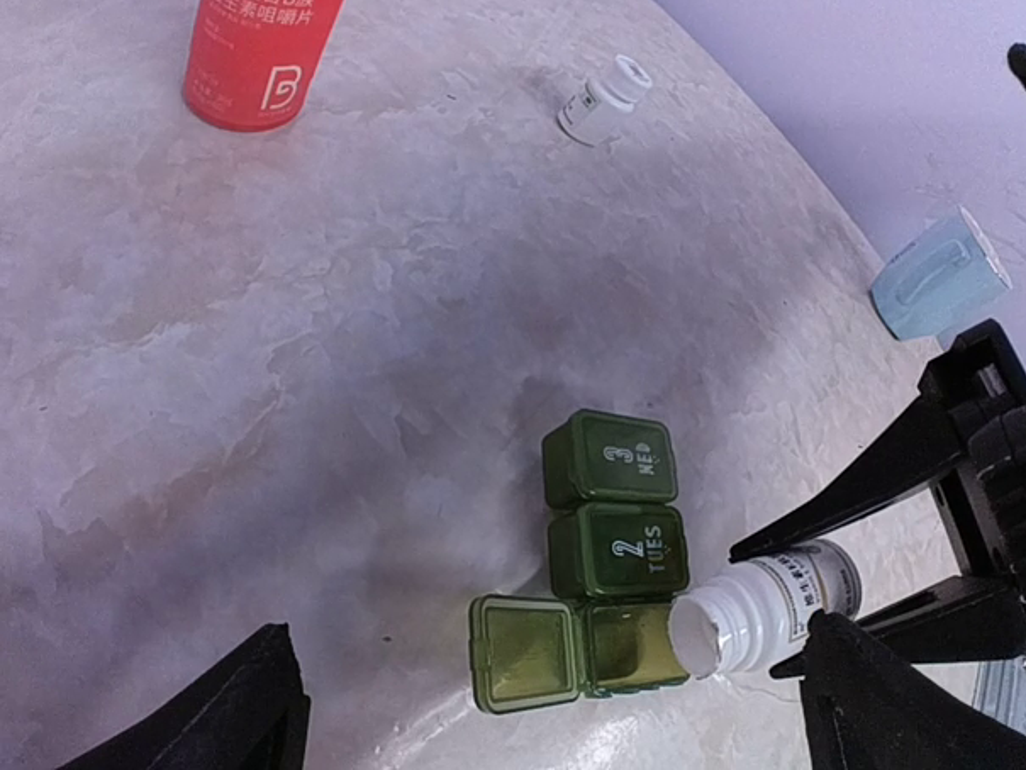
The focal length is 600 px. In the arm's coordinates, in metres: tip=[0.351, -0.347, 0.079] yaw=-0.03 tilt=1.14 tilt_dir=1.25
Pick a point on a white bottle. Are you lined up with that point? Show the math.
White bottle: at (736, 624)
Where the gripper would land if lowered straight down: (466, 675)
Error right in the picture: about 0.068 m
Error up in the picture: about 0.012 m
Picture right, in the arm's axes = (cos(yaw), sin(yaw)) = (cos(-0.03), sin(-0.03)) = (1.000, -0.030)
Picture up, in the arm's axes = (-sin(yaw), cos(yaw)) = (0.030, 1.000)
Move = error right * picture right + error up * picture up = 0.068 * (1.000, -0.030) + 0.012 * (0.030, 1.000) = (0.068, 0.010) m
New position = tip + move = (0.351, -0.347) + (0.068, 0.010) = (0.419, -0.337) m
Length of the move = sqrt(0.068^2 + 0.010^2) = 0.069 m
Lined up (within 0.02 m)? 0.069 >= 0.02, so no
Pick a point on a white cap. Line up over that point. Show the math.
White cap: at (628, 82)
Where the gripper would land if lowered straight down: (466, 675)
Error right in the picture: about 0.064 m
Error up in the picture: about 0.272 m
Picture right, in the arm's axes = (cos(yaw), sin(yaw)) = (cos(-0.03), sin(-0.03)) = (1.000, -0.030)
Picture up, in the arm's axes = (-sin(yaw), cos(yaw)) = (0.030, 1.000)
Move = error right * picture right + error up * picture up = 0.064 * (1.000, -0.030) + 0.272 * (0.030, 1.000) = (0.072, 0.270) m
New position = tip + move = (0.351, -0.347) + (0.072, 0.270) = (0.423, -0.077) m
Length of the move = sqrt(0.072^2 + 0.270^2) = 0.279 m
Lined up to begin with (within 0.02 m)? 0.279 >= 0.02, so no
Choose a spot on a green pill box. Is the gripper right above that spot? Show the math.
Green pill box: at (604, 457)
Where the gripper would land if lowered straight down: (466, 675)
Error right in the picture: about 0.046 m
Error up in the picture: about 0.067 m
Picture right, in the arm's axes = (cos(yaw), sin(yaw)) = (cos(-0.03), sin(-0.03)) = (1.000, -0.030)
Picture up, in the arm's axes = (-sin(yaw), cos(yaw)) = (0.030, 1.000)
Move = error right * picture right + error up * picture up = 0.046 * (1.000, -0.030) + 0.067 * (0.030, 1.000) = (0.048, 0.066) m
New position = tip + move = (0.351, -0.347) + (0.048, 0.066) = (0.399, -0.281) m
Length of the move = sqrt(0.048^2 + 0.066^2) = 0.082 m
Lined up (within 0.02 m)? 0.082 >= 0.02, so no
